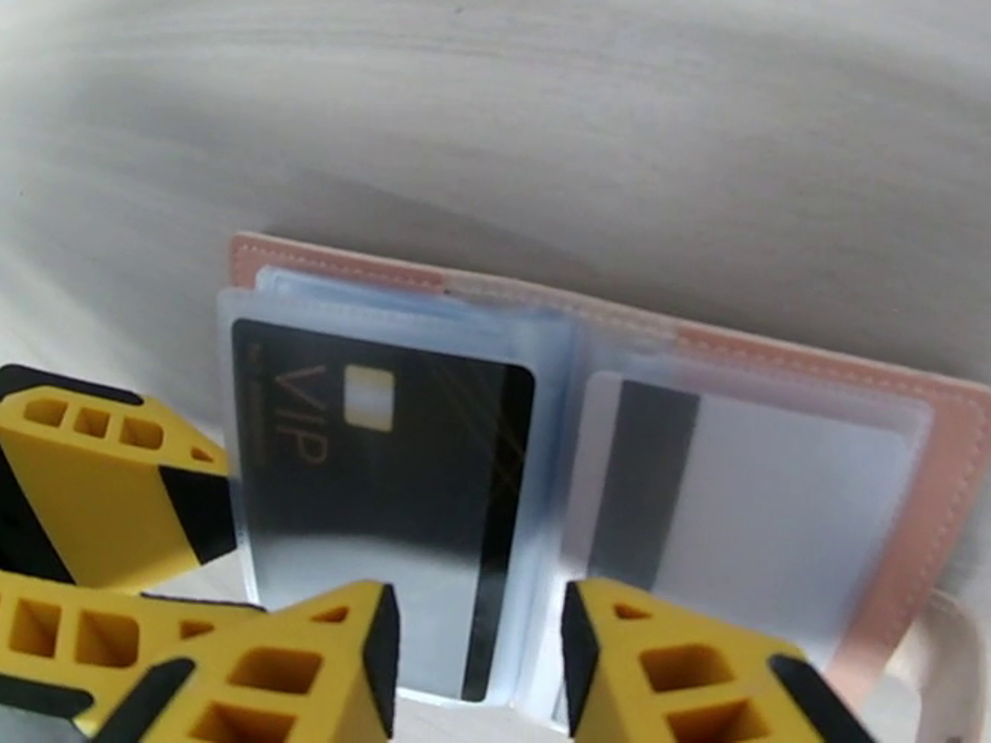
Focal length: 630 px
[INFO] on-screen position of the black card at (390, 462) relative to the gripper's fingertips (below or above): above
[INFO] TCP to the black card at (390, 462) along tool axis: 21 millimetres
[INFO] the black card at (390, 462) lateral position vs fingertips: 19 millimetres left
